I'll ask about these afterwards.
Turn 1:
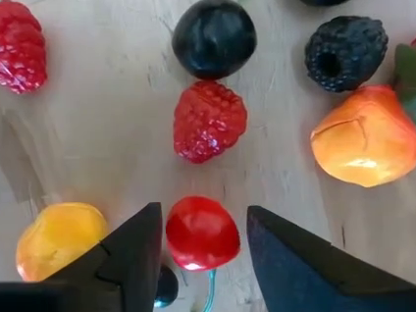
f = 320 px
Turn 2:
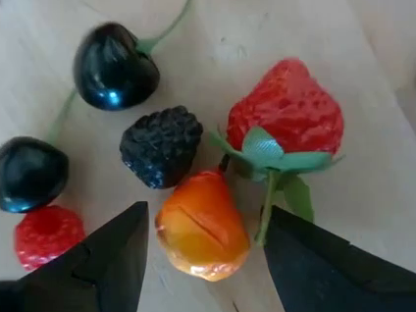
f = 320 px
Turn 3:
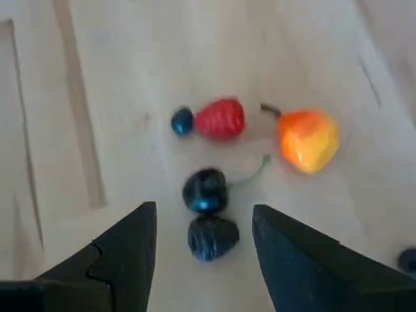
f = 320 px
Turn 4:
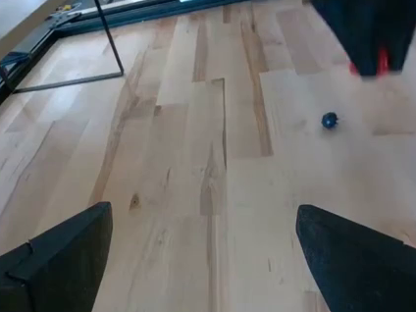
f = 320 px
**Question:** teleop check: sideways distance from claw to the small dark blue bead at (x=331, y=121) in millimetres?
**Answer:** right: 131 millimetres

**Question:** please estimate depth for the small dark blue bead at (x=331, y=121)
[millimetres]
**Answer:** 290 millimetres

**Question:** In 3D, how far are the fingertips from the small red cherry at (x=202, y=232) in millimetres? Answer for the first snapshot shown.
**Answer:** 12 millimetres

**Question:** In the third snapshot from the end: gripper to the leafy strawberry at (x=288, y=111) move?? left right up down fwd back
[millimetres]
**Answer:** right: 18 millimetres; up: 40 millimetres; back: 17 millimetres

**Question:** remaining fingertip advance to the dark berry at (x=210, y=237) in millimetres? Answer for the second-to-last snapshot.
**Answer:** 39 millimetres

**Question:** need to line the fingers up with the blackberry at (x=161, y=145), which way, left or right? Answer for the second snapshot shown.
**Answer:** left

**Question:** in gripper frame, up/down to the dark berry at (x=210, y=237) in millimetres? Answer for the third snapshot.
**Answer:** down: 34 millimetres

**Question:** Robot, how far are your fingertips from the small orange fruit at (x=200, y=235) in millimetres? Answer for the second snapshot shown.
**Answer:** 22 millimetres

